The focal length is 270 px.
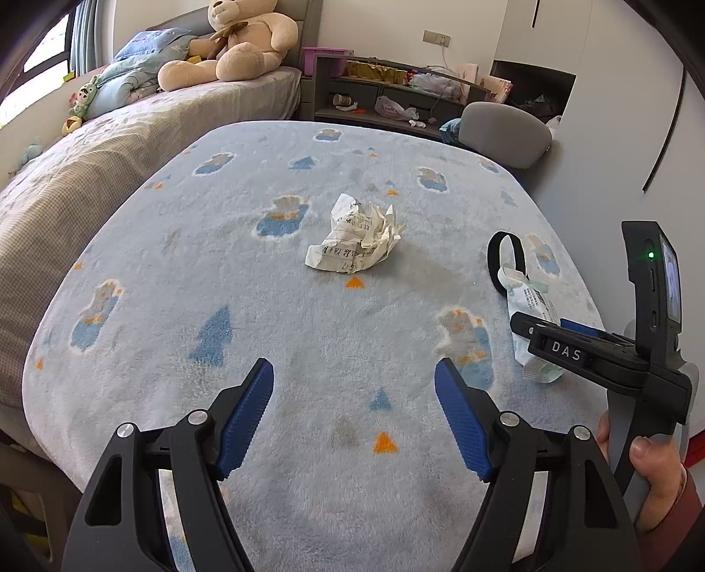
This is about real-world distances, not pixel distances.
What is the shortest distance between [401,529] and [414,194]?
366 millimetres

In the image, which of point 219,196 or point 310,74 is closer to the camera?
point 219,196

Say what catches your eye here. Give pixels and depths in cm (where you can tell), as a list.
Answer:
- teddy bear [238,44]
- blue fleece cloth [220,273]: 21.9 cm
- crumpled paper ball [358,236]: 22.6 cm
- cluttered shelf [397,97]: 117.4 cm

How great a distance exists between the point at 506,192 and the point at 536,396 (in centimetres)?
38.9

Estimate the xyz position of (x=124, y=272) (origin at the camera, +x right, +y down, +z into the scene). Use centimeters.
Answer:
(-23.7, -2.9, 20.4)

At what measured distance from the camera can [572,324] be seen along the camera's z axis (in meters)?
0.189

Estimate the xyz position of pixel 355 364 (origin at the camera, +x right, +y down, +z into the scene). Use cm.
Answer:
(0.1, 4.4, 18.5)

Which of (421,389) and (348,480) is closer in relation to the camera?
(348,480)

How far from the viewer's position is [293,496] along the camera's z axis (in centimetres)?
12.5

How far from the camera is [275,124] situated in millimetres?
483

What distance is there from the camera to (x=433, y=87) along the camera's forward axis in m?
1.133

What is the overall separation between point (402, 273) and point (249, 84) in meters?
1.051

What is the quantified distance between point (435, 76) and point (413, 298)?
1574 mm

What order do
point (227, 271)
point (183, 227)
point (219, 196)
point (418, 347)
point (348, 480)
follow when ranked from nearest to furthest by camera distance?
point (348, 480), point (418, 347), point (227, 271), point (183, 227), point (219, 196)

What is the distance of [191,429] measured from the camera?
65 mm

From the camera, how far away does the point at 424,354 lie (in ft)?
0.645

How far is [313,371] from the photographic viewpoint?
17.8 cm

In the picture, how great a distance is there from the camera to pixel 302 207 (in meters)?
0.291
